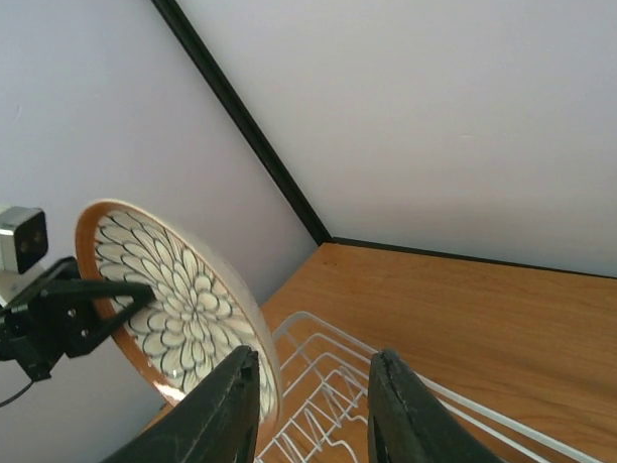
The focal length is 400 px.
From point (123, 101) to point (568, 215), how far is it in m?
0.70

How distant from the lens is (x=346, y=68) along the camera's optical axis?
0.51 meters

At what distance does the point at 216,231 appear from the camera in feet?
2.62

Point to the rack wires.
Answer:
(333, 382)

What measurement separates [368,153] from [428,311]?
247 millimetres

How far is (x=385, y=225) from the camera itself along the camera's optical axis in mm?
707

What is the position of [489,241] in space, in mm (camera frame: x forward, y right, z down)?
(541, 250, 14)

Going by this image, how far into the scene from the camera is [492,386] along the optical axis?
403 mm

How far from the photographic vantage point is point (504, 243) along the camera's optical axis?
52.2cm

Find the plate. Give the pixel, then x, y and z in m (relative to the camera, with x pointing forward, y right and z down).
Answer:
[182,302], at (0.312, -0.099, 0.056)

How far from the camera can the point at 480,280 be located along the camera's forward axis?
0.53 meters

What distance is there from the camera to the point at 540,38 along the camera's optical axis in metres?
0.33

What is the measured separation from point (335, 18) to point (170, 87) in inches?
15.37

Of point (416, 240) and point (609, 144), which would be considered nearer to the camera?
point (609, 144)

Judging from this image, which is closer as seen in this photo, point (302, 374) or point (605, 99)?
point (605, 99)

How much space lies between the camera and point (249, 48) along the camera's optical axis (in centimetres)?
63.4

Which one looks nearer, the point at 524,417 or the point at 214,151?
the point at 524,417

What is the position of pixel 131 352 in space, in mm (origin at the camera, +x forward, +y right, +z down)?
(344, -154, 106)

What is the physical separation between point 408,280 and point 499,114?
0.957 feet
